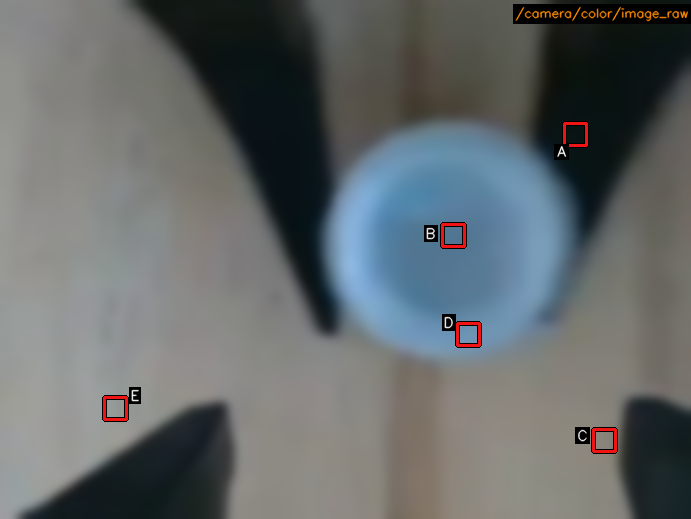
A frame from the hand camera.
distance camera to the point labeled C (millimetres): 169
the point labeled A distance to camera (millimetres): 130
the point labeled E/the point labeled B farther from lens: point labeled E
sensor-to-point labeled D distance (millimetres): 114
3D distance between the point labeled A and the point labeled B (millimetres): 28
